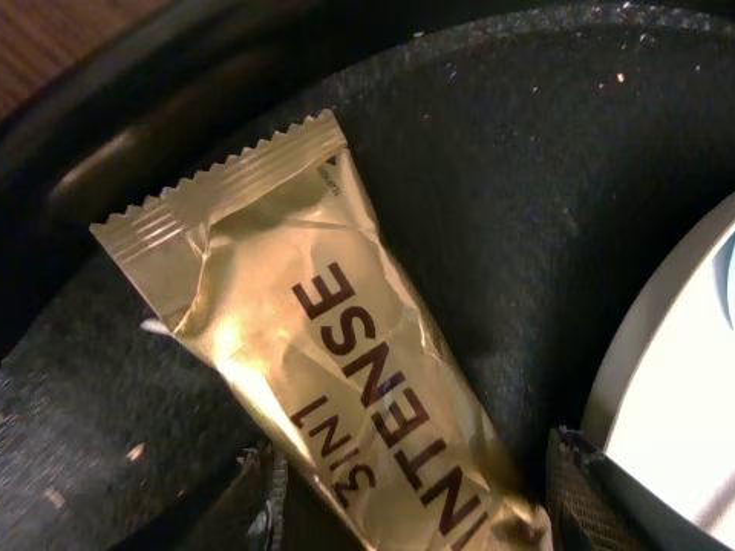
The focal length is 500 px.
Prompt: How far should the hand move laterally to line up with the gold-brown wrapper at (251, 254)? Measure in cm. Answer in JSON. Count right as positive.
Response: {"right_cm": -2.5}

